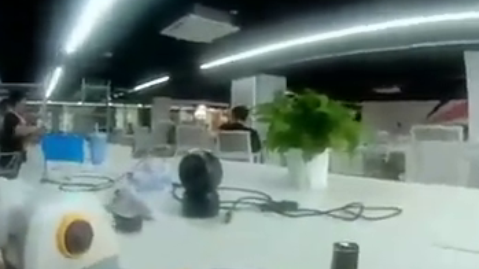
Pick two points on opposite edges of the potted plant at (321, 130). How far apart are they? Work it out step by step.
Real span ~ 26.0 cm
Edge pixels: (281, 151), (354, 114)
Span in pixels = sqrt((354 - 281)**2 + (151 - 114)**2) = 82 px
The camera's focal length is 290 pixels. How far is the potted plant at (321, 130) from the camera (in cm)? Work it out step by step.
Distance from the camera = focal length * real span / span in pixels = 290 * 26.0 / 82 = 92.0 cm
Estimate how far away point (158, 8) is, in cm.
353.0
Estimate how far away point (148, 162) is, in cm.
82.7
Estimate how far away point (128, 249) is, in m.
0.403
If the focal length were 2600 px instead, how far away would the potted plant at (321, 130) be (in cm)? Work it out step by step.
Distance from the camera = focal length * real span / span in pixels = 2600 * 26.0 / 82 = 824.4 cm
